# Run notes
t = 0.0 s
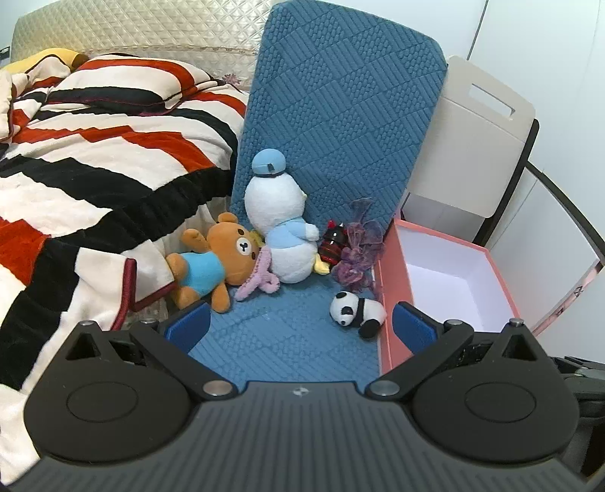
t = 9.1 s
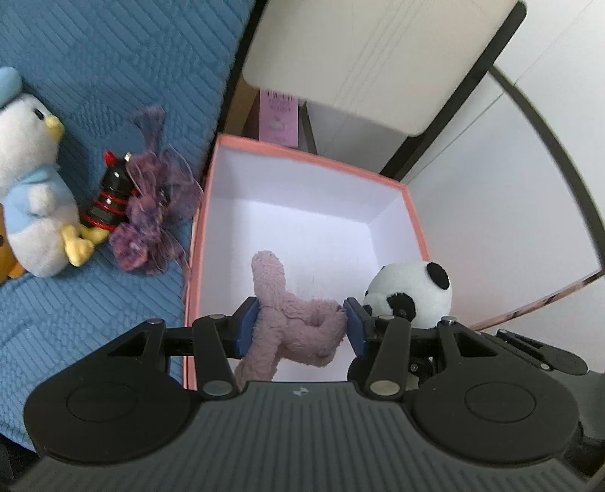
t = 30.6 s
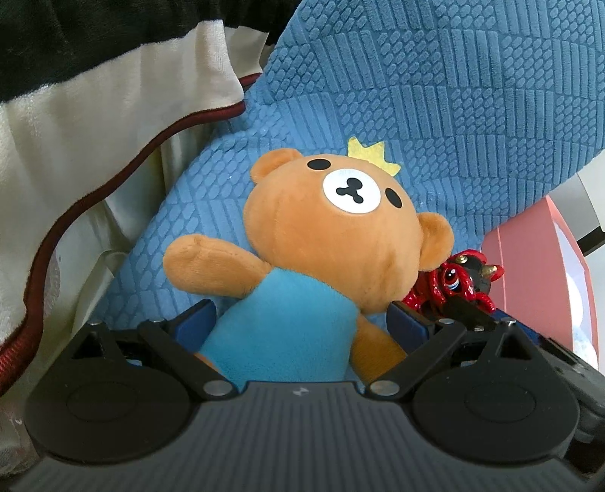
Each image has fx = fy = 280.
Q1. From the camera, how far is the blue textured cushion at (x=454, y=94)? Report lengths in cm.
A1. 22.6 cm

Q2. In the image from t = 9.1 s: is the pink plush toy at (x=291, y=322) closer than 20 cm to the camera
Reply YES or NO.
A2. YES

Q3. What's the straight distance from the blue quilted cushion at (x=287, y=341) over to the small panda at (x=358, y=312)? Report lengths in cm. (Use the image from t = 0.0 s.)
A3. 14.1 cm

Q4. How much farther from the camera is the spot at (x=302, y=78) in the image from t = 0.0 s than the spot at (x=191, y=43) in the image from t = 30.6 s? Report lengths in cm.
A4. 35.0 cm

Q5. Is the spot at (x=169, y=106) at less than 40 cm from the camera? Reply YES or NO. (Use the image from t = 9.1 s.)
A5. YES

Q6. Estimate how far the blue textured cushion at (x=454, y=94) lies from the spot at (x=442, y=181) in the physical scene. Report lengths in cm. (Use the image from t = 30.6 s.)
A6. 12.0 cm

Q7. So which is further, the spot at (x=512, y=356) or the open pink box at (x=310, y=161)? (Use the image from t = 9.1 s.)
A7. the open pink box at (x=310, y=161)

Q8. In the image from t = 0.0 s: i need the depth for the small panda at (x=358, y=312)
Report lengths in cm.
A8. 50.8 cm

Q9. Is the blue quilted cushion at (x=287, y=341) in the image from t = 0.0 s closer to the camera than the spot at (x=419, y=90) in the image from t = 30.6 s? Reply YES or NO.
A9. NO

